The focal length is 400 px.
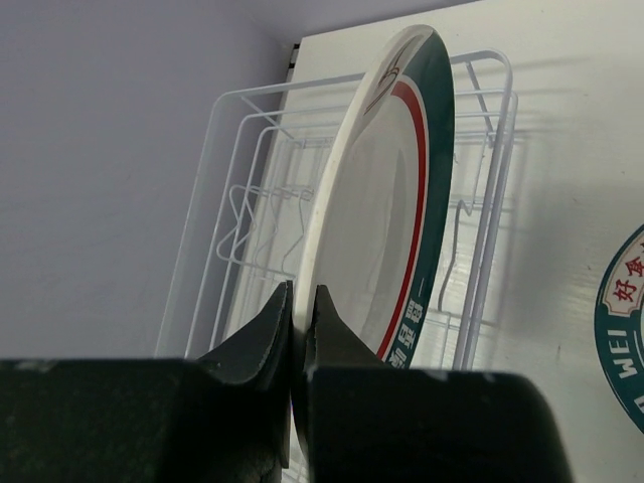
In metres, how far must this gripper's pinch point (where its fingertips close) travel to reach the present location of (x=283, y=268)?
0.337

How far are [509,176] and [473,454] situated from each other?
0.358 m

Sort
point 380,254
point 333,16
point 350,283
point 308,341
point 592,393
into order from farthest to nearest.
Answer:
point 333,16 > point 592,393 > point 380,254 > point 350,283 > point 308,341

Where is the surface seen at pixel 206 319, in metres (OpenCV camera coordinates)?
(-0.154, 0.102, 0.533)

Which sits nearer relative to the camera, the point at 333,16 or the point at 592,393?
the point at 592,393

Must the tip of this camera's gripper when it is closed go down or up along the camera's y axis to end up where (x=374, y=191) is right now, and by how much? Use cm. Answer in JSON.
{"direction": "up", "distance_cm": 4.3}

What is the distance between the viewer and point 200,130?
496 mm

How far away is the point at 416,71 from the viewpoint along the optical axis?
16.9 cm

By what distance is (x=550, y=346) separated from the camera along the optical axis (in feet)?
0.992

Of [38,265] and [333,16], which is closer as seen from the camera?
[38,265]

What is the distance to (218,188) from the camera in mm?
527

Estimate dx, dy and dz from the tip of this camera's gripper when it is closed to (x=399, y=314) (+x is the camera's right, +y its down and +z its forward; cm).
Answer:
(5.6, 2.7, 10.0)

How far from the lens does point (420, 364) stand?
36.2 cm

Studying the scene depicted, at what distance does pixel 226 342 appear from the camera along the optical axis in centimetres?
8.8

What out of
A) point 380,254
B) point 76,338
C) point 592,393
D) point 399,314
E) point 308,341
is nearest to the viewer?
point 308,341

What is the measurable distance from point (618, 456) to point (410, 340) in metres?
0.169

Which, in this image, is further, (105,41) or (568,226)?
(105,41)

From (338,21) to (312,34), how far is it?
0.054m

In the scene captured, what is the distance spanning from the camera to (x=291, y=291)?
0.428 feet

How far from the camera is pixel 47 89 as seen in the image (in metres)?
0.371

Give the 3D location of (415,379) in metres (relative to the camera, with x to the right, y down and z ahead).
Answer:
(0.008, 0.012, 0.033)

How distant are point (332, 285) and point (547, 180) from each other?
0.813 feet

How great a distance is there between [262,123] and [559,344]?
0.441m

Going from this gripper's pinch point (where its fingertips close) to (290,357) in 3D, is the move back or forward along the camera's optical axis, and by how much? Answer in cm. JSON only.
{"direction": "back", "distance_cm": 6.4}

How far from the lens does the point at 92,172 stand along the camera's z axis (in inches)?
16.10

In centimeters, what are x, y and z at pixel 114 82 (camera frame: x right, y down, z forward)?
(-21.8, -17.1, 41.2)

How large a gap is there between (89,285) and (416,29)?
0.422m
